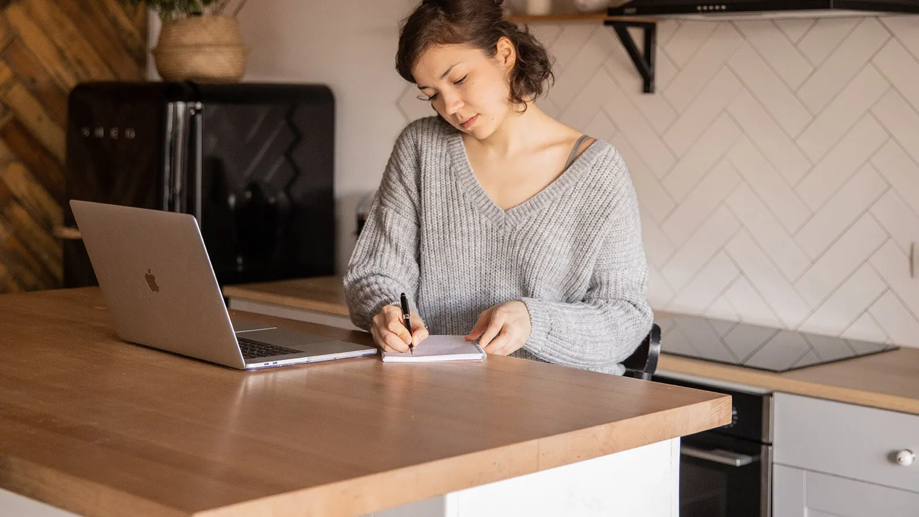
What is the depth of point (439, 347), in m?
1.578
